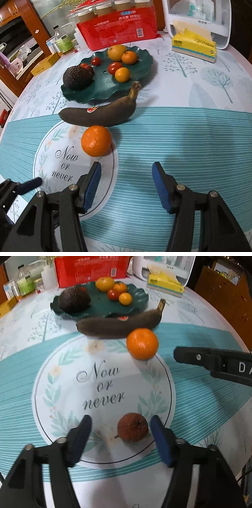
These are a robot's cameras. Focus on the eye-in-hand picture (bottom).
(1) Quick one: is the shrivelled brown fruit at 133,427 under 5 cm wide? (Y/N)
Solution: Y
